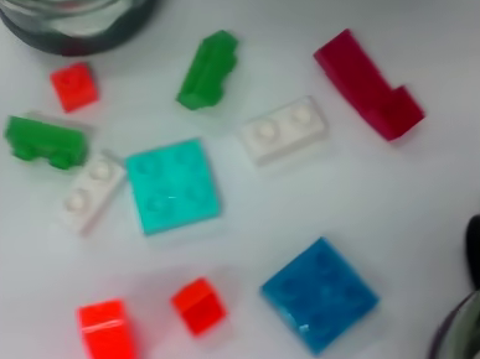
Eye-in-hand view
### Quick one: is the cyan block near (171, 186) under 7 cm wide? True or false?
true

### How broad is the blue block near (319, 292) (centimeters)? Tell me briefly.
Roughly 3.2 cm.

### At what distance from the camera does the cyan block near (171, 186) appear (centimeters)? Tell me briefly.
Looks like 29.9 cm.

